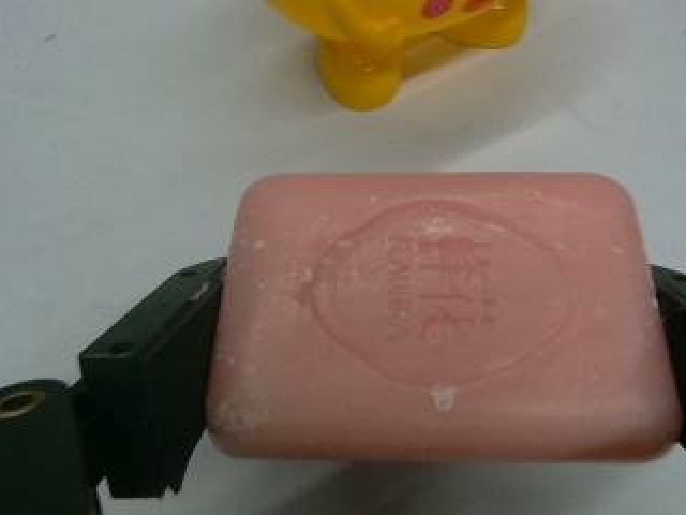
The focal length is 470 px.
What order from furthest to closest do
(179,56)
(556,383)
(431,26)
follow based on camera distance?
(179,56) > (431,26) > (556,383)

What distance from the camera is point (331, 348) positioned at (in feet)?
0.24

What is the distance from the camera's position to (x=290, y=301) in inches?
3.07

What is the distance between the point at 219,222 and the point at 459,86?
101 mm

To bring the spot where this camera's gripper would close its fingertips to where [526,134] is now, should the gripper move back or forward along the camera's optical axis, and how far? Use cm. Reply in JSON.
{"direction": "forward", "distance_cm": 4.9}

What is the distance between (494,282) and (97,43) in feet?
0.62

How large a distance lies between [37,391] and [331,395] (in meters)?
0.04

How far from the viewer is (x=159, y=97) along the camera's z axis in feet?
0.58

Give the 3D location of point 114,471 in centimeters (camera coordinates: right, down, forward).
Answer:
(-3.3, 3.1, 6.9)

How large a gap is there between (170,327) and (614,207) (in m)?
0.08

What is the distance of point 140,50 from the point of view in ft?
0.62

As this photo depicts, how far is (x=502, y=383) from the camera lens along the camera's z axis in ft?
0.23

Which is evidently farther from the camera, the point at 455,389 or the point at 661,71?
the point at 661,71

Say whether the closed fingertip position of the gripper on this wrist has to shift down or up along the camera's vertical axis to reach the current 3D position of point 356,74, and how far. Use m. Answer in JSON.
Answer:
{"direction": "up", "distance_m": 0.071}

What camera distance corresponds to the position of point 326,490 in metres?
0.12

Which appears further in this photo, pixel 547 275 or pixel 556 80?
pixel 556 80

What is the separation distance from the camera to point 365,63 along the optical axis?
0.16 meters

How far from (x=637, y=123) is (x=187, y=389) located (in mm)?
173

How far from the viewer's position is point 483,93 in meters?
0.17

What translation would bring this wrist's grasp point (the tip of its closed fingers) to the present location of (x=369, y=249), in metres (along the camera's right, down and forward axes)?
(-0.014, -0.009, -0.033)

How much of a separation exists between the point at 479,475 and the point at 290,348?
0.07 m

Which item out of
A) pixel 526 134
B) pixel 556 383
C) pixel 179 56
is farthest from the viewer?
pixel 179 56

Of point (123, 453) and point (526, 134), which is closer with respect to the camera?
point (123, 453)

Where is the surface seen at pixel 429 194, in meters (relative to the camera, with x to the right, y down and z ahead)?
(0.016, -0.011, 0.083)

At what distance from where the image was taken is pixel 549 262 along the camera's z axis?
75 millimetres

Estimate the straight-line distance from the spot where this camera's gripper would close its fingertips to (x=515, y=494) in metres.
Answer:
0.06

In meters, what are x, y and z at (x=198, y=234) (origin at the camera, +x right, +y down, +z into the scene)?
(-0.045, -0.007, 0.151)
